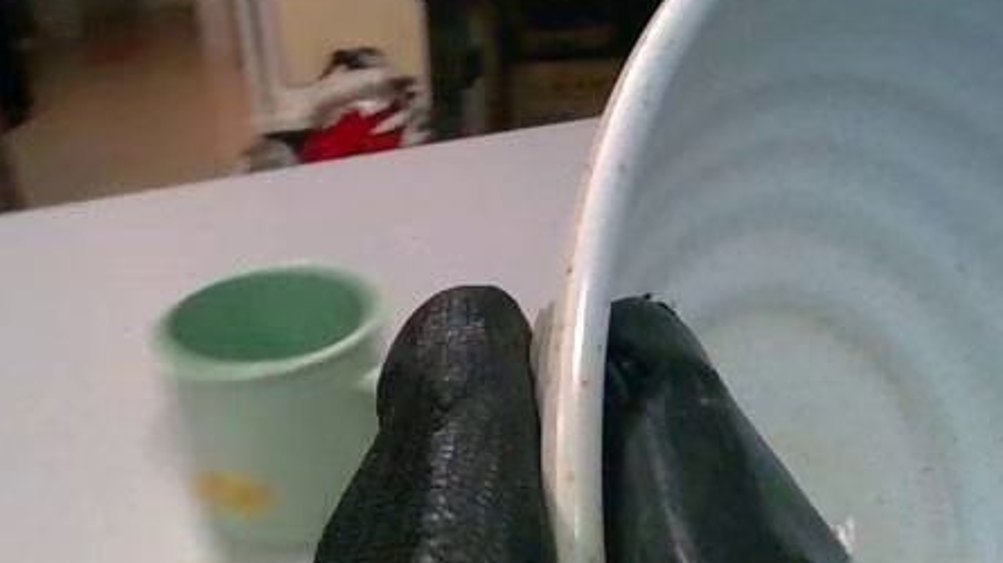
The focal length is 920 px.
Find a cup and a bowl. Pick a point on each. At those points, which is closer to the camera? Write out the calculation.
Cup: at (269, 392), depth: about 29.6 cm
Bowl: at (918, 347), depth: about 14.5 cm
Depths: 14.5 < 29.6
Closer to the camera: bowl
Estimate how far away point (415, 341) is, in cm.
7.8
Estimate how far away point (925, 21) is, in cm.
12.5
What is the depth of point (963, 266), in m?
0.144
